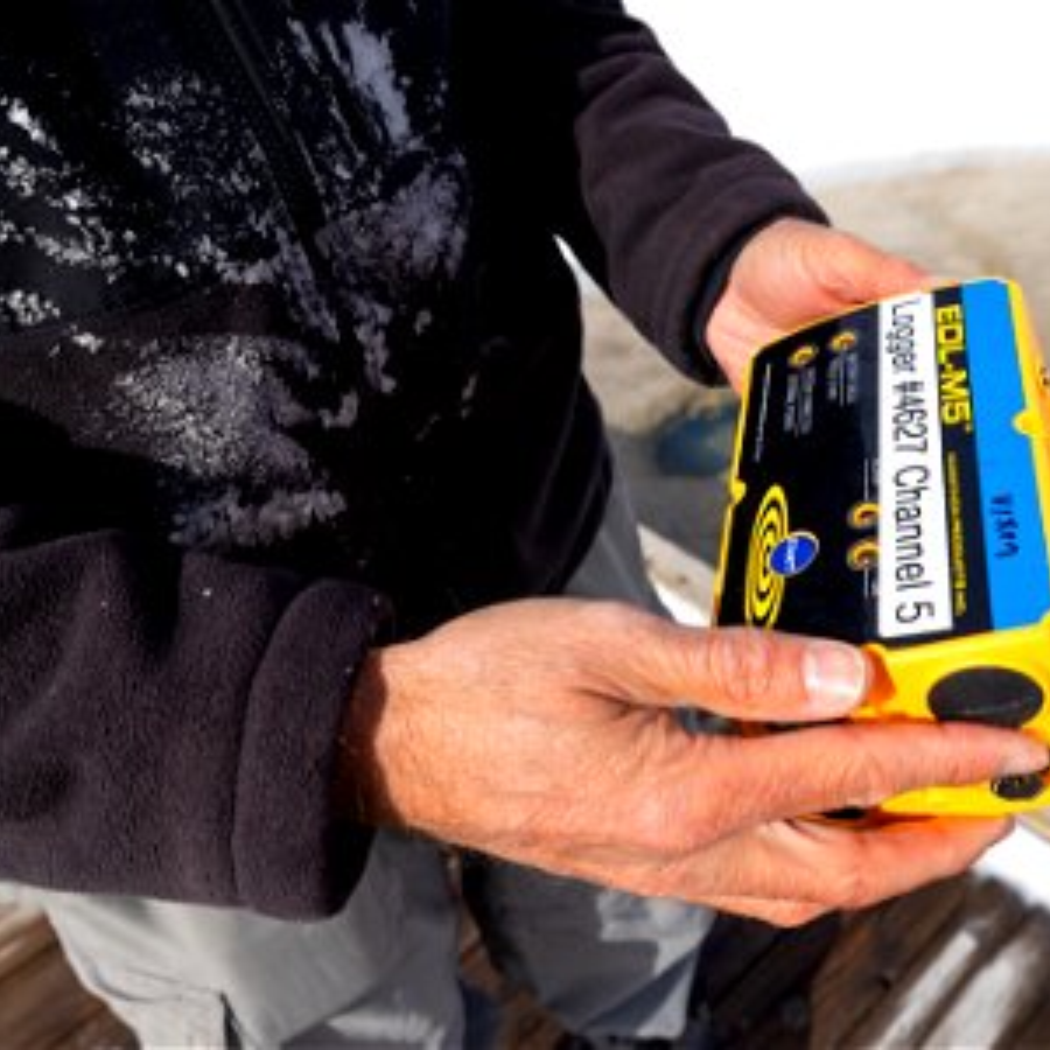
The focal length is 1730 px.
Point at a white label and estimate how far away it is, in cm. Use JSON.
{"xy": [911, 477], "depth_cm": 50.8}
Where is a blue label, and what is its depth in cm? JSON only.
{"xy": [1006, 463], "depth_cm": 50.3}
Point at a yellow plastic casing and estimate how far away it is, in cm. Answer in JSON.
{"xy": [1027, 645], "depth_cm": 45.5}
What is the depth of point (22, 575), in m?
0.45
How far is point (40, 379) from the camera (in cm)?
49.0
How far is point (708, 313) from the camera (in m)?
0.63
